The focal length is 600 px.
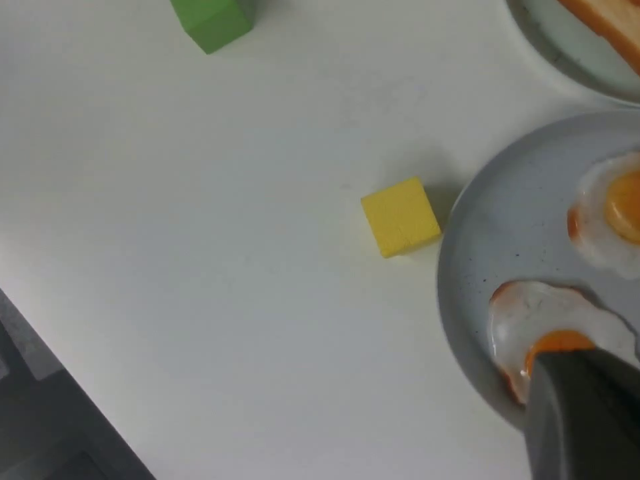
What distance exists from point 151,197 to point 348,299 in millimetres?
150

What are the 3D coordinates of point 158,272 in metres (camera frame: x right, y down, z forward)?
(-0.106, 0.021, 0.400)

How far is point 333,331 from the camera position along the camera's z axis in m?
0.370

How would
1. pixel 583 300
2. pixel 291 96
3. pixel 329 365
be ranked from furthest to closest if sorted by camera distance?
pixel 291 96 → pixel 329 365 → pixel 583 300

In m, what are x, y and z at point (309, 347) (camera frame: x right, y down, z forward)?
(-0.007, 0.067, 0.372)

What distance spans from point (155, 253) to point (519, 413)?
0.246 m

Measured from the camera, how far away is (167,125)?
1.352 ft

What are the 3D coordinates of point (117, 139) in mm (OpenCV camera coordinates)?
(-138, -69, 419)

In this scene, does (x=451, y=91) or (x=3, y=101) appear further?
(x=3, y=101)

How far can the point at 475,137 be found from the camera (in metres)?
0.367

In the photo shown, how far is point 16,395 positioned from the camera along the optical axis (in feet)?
1.660

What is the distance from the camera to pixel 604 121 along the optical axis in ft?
1.113

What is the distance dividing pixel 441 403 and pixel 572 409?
0.272 m

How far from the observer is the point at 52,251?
1.371 feet

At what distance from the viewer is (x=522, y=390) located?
33.7 cm

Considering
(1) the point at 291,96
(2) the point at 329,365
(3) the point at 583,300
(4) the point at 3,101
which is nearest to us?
(3) the point at 583,300

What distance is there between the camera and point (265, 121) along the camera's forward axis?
1.303 feet

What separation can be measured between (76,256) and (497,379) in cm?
28.4

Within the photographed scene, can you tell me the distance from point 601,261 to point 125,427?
0.307 metres

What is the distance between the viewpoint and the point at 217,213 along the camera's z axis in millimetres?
396

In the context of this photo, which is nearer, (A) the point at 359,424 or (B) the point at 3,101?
(A) the point at 359,424

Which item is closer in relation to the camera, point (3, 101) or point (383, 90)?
point (383, 90)

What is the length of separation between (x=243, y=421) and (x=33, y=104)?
0.267 meters
